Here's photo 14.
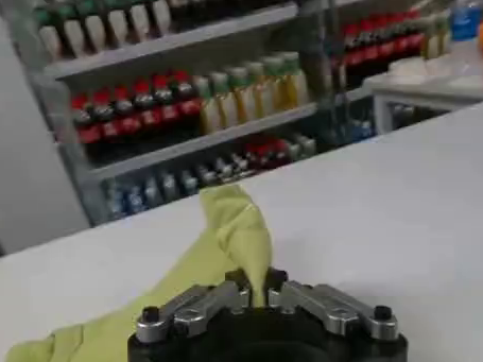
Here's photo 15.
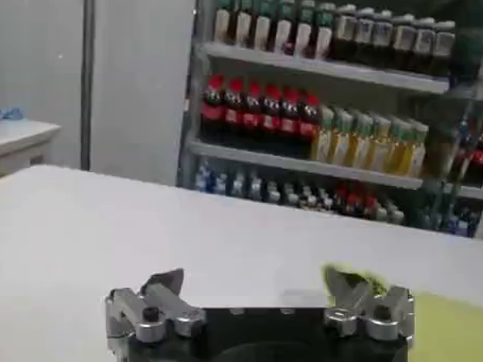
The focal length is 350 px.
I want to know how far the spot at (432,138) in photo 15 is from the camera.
1326 millimeters
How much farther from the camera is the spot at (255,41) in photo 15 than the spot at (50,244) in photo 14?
709 millimeters
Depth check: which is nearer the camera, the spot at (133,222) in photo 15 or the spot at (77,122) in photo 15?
the spot at (133,222) in photo 15
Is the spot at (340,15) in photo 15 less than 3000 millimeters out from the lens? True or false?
true
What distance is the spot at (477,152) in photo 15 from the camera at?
1334 millimeters
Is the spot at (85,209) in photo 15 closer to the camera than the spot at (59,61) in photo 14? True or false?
true
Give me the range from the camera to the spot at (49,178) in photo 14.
1715 millimeters
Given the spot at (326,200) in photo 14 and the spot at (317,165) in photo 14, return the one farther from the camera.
the spot at (317,165) in photo 14
